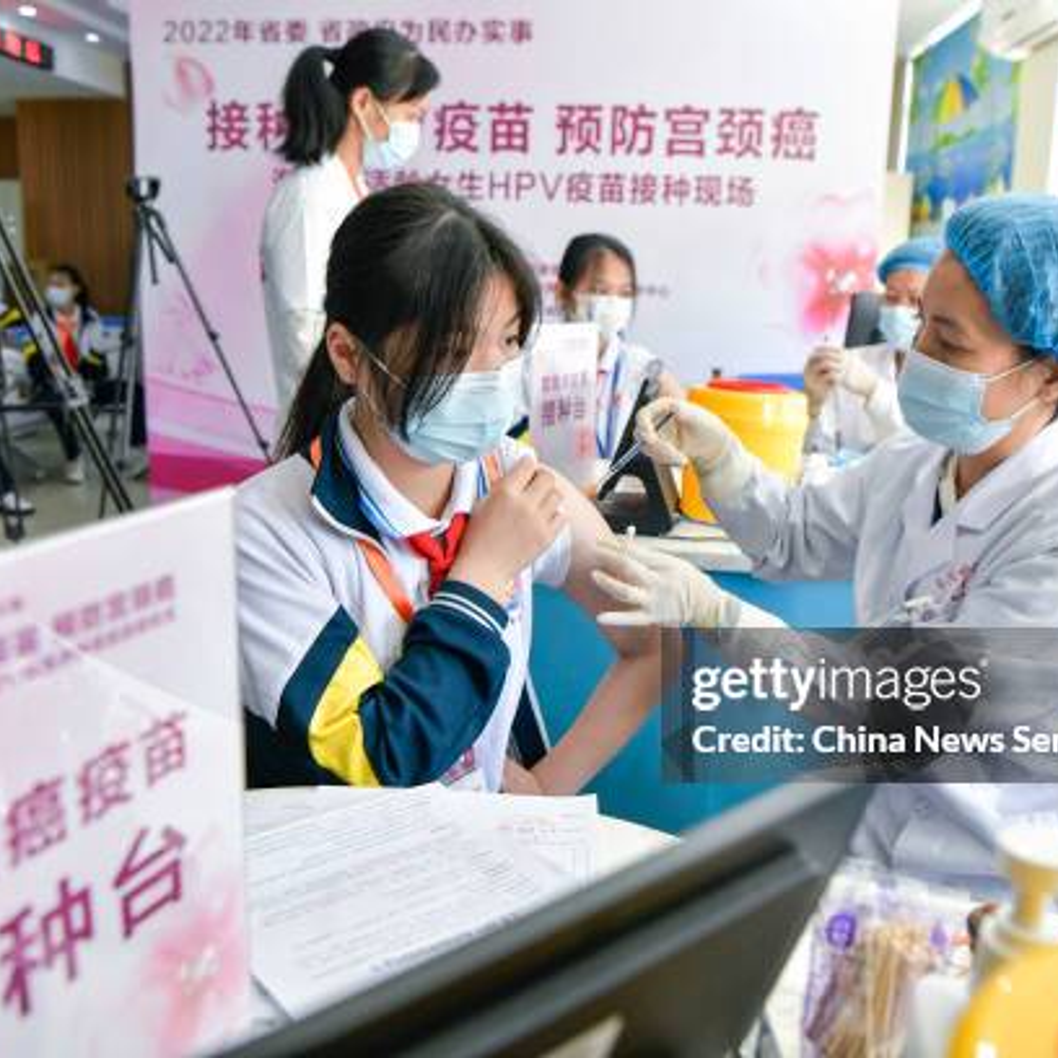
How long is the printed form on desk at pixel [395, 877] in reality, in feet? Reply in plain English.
close to 0.9ft
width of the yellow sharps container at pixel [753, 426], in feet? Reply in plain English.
Probably around 0.6ft.
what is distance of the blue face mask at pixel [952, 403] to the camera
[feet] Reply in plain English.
Roughly 4.8ft from the viewpoint.
